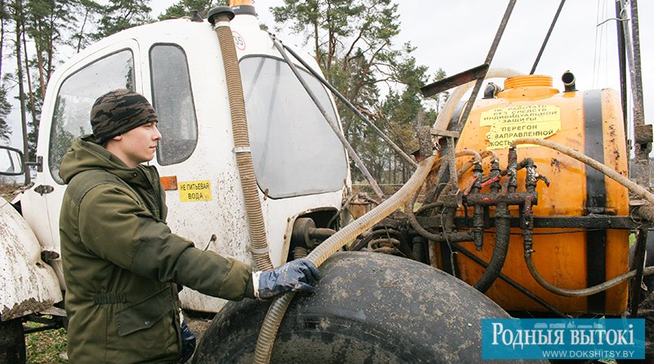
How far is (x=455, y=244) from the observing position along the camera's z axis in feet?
7.67

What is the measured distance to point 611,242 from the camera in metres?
2.07

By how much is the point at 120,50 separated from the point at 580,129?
265cm

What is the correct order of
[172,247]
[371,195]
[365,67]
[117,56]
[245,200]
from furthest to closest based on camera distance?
[365,67] → [371,195] → [117,56] → [245,200] → [172,247]

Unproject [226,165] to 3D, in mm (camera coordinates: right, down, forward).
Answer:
(-536, -88, 2447)

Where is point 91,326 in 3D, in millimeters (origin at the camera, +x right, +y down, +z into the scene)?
(-911, 561, 1771)

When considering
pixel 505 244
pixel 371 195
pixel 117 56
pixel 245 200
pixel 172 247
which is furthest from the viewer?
pixel 371 195

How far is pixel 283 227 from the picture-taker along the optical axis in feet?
8.89

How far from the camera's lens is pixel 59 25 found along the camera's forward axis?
87.5 feet

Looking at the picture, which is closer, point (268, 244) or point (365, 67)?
point (268, 244)

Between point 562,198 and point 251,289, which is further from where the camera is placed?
point 562,198

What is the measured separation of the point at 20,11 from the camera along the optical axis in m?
24.7

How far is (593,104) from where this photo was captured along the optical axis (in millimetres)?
2182

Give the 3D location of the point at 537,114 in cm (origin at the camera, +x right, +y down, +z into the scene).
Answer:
(105, -33, 228)

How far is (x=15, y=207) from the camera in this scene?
3539 millimetres

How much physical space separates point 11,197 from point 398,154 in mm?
3320

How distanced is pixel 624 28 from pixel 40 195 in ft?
12.2

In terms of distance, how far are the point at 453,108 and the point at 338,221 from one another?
121 cm

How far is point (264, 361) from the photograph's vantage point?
1.71 metres

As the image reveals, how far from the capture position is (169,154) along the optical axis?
103 inches

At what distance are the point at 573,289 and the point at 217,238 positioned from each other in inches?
72.0

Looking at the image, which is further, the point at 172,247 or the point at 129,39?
the point at 129,39

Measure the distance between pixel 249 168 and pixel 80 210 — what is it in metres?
0.88
